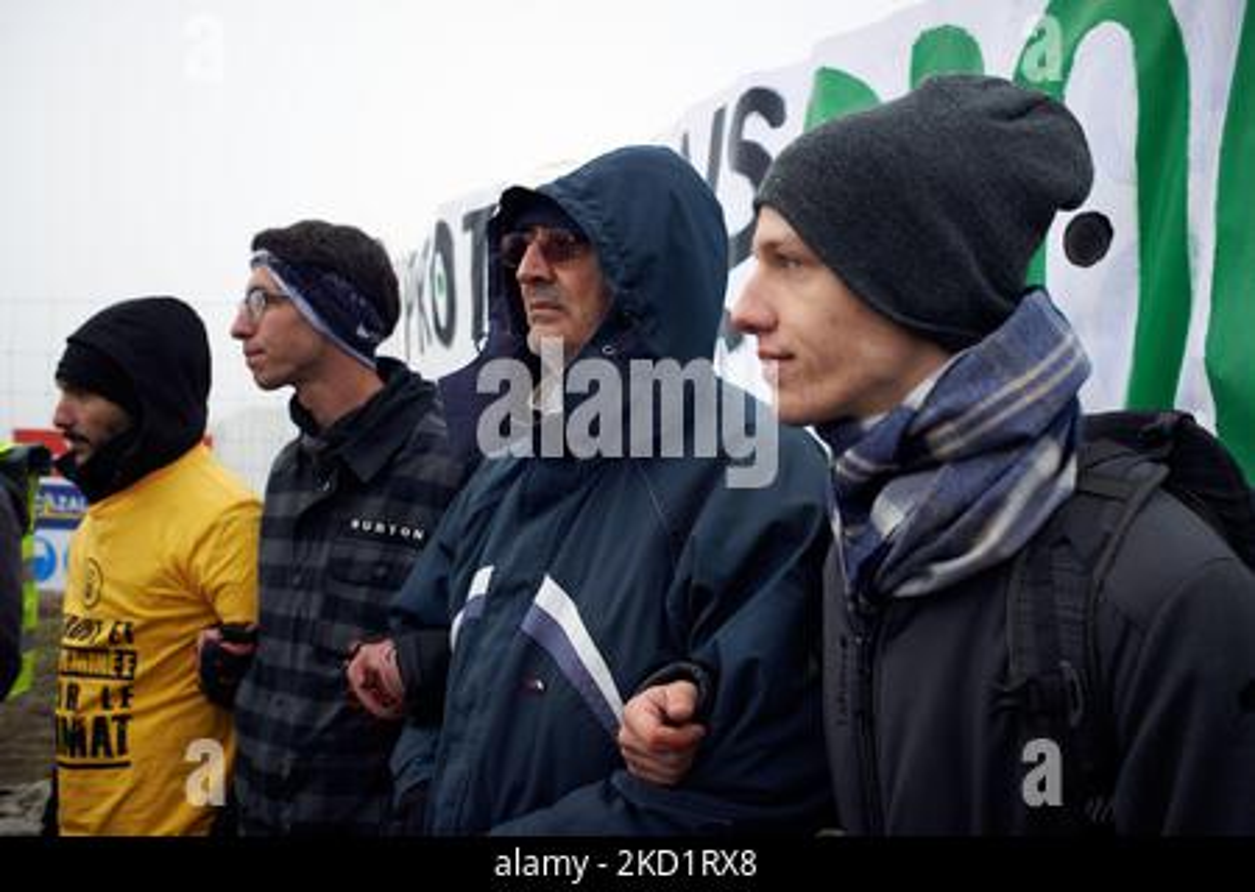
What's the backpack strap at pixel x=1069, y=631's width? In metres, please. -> It's about 0.06 meters across.
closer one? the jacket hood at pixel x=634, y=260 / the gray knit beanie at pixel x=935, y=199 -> The gray knit beanie is the nearer one.
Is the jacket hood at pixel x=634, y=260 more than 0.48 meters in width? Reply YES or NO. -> NO
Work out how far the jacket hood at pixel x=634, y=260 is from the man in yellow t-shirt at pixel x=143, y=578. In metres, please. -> The distance is about 0.91 meters.
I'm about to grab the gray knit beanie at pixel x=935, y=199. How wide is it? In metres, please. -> 0.21 meters or so.
